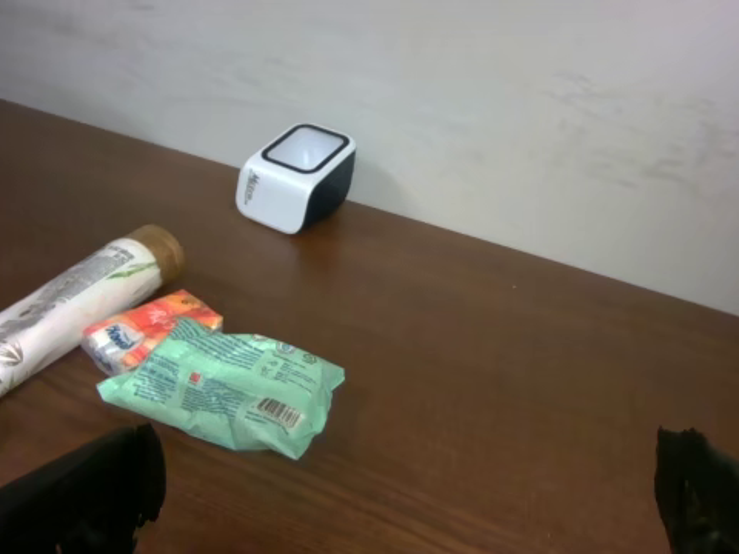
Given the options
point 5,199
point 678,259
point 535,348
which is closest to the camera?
point 535,348

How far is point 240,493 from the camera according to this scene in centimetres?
27.0

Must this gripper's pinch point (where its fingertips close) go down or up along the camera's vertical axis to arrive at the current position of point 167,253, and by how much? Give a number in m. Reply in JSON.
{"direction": "up", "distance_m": 0.053}

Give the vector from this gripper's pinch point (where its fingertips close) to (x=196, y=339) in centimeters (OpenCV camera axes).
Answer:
(-11.1, 0.4, 21.8)

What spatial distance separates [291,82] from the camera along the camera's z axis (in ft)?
1.999

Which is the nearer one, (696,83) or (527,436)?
(527,436)

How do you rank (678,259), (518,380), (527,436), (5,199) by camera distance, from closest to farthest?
(527,436), (518,380), (5,199), (678,259)

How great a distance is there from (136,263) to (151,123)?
411mm

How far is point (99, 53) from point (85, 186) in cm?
24.1

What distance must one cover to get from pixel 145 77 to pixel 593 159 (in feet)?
1.888

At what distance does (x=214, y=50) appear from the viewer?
624 millimetres

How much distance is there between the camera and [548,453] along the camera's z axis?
12.87 inches

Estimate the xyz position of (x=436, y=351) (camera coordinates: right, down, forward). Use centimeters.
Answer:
(5.5, 6.1, 40.6)

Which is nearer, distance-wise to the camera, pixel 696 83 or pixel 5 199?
pixel 696 83

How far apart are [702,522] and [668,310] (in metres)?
0.538

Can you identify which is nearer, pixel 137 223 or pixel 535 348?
pixel 535 348

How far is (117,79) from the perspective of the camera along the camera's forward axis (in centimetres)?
68.8

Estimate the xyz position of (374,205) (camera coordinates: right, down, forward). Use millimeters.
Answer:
(8, -92, 645)

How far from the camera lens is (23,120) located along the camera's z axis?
0.702 m

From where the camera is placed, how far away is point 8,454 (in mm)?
270

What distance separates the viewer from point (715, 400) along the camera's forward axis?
408 millimetres

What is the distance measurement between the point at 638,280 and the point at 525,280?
0.500 feet

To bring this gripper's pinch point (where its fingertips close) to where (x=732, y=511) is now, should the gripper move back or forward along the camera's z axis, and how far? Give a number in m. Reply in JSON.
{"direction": "back", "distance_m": 0.026}

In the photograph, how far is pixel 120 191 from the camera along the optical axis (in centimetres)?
56.5

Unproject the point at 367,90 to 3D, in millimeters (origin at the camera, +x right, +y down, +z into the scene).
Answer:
(-2, -219, 584)

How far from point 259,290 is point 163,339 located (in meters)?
0.140

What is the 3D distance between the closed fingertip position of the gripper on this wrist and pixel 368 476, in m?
0.213
